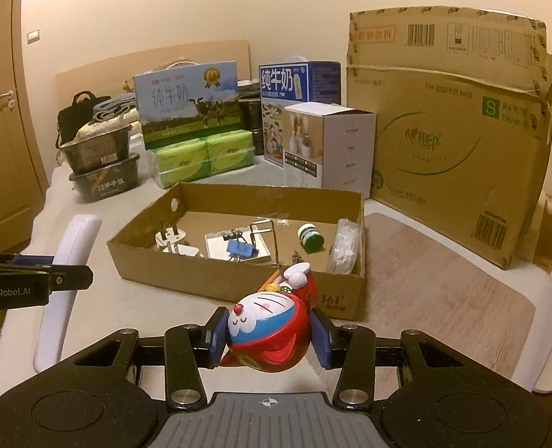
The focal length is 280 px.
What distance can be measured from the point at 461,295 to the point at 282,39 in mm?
1688

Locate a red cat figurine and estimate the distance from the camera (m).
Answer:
[265,325], 0.115 m

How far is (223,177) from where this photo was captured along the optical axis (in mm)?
709

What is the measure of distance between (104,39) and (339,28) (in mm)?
1380

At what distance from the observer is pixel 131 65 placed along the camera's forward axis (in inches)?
55.43

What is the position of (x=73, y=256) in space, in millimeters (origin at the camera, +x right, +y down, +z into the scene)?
(-158, 23, 181)

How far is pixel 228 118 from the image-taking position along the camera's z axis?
2.450 feet

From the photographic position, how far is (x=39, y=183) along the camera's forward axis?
1.38 m

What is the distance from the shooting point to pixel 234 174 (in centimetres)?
72.8

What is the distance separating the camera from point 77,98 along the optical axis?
1.28 m

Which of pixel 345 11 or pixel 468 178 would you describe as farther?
pixel 345 11

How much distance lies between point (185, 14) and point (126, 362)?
2.10 m

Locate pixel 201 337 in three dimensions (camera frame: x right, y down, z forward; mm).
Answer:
(-27, 41, 95)

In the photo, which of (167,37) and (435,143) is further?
(167,37)

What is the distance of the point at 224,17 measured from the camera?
1.61 meters

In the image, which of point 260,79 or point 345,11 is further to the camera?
point 345,11

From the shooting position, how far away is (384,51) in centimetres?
42.9

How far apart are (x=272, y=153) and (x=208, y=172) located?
0.613 feet
